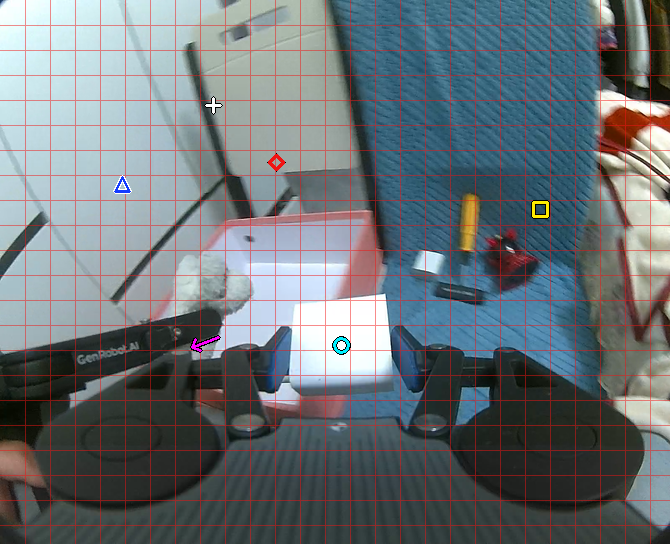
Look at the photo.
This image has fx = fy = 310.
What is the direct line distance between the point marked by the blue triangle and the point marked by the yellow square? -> around 78.0 centimeters
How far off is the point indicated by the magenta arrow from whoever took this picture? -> around 17.8 centimeters
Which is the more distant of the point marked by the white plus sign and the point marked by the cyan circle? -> the point marked by the white plus sign
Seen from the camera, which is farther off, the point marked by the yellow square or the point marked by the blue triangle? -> the point marked by the blue triangle
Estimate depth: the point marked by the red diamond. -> around 56.0 centimeters
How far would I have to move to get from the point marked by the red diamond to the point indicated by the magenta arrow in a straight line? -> around 45.3 centimeters
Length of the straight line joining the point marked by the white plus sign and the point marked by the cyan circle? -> around 58.7 centimeters
